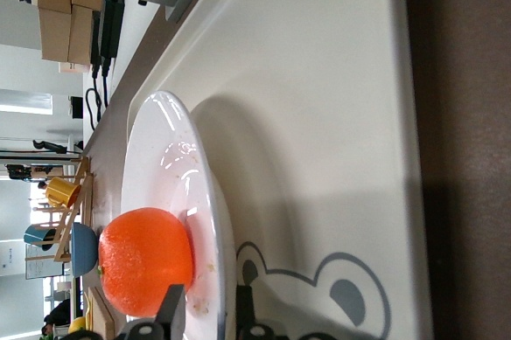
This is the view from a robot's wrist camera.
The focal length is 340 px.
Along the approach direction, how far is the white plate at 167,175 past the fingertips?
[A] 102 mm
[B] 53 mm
A
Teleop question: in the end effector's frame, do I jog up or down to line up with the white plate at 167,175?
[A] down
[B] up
B
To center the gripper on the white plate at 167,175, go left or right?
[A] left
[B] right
A
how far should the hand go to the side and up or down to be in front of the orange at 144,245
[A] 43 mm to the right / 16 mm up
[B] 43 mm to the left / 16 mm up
B
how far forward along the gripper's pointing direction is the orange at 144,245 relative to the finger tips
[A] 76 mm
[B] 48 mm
B
